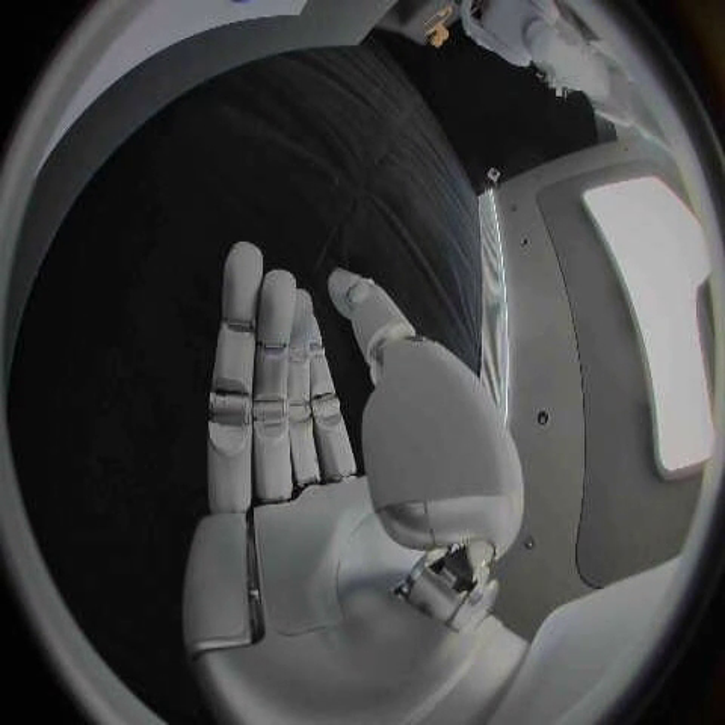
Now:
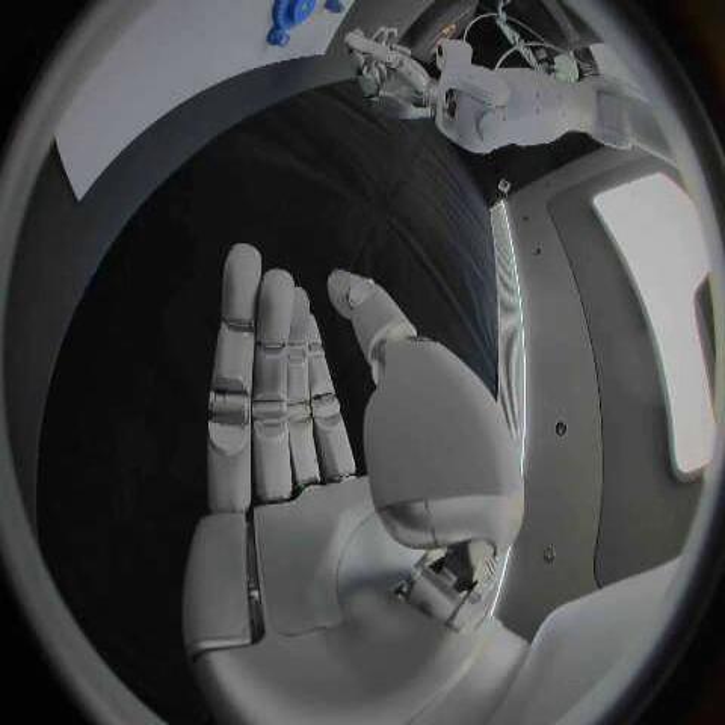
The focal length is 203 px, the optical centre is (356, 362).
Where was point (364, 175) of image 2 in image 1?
[348, 151]
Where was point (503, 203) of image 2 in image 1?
[492, 191]
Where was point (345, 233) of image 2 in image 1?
[323, 208]
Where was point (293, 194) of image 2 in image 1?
[270, 166]
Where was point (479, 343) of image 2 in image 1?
[463, 330]
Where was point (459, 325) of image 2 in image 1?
[443, 310]
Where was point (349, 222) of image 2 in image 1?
[329, 198]
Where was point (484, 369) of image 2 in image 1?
[466, 354]
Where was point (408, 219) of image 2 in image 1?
[392, 199]
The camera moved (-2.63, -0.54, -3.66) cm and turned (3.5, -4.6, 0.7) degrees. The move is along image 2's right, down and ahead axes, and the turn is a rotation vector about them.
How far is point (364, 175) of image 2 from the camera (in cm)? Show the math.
Match in image 1: (348, 151)
Lens distortion: too large to triangulate
Depth ≈ 84.3 cm
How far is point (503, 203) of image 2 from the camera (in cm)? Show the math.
Match in image 1: (492, 191)
Lens distortion: too large to triangulate
Depth ≈ 201.4 cm
